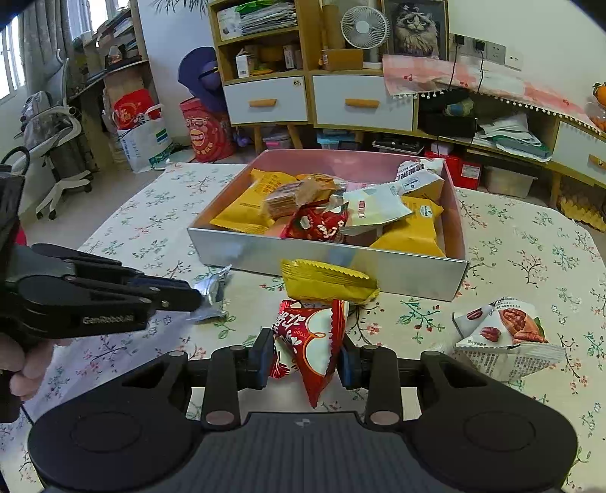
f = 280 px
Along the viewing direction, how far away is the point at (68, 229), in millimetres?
1143 mm.
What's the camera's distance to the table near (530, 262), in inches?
9 in.
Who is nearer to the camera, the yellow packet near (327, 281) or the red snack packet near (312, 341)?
The red snack packet.
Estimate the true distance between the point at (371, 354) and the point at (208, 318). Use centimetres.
17 cm.
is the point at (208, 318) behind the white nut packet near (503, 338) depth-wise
Yes.
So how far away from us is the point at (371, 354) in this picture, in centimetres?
9 cm.
